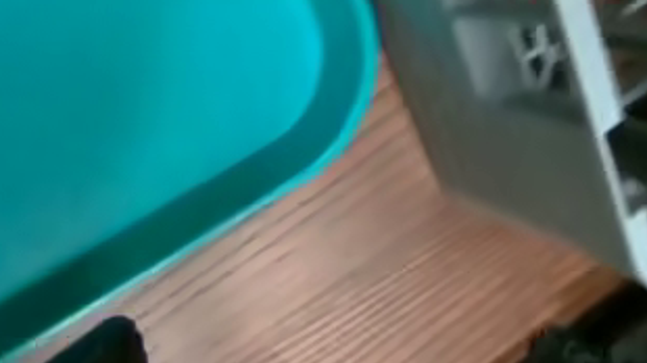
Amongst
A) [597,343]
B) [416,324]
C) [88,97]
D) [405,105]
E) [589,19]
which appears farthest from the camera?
[597,343]

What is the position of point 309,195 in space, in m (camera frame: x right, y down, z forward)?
(-0.005, 0.005, 0.261)

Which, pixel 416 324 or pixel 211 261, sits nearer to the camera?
pixel 211 261

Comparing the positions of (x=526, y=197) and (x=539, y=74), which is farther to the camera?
(x=526, y=197)

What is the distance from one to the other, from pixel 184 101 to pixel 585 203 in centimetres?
13.2

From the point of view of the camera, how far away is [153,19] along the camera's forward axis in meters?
0.218

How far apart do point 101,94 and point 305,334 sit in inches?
4.92

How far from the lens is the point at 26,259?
0.744 ft

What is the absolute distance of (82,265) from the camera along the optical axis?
0.759 feet

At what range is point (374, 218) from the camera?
0.274 meters

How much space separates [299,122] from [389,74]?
0.041 metres

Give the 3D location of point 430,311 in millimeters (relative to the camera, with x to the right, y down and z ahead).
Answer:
(46, 56, 299)

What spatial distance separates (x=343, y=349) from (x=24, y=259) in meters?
0.130

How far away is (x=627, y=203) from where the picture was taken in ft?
0.611

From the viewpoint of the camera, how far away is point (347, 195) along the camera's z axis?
0.266 metres

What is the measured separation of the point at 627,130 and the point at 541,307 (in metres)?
0.097

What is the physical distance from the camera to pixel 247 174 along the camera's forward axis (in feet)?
0.790

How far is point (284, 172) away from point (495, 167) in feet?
0.238

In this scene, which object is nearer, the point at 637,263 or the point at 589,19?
the point at 589,19

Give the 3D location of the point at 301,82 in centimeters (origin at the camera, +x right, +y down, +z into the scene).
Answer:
(-0.8, -3.6, 24.3)

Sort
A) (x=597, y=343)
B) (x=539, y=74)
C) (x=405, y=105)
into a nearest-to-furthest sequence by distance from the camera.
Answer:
(x=539, y=74) < (x=405, y=105) < (x=597, y=343)

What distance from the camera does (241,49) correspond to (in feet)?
0.759

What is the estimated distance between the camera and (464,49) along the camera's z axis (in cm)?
20.4
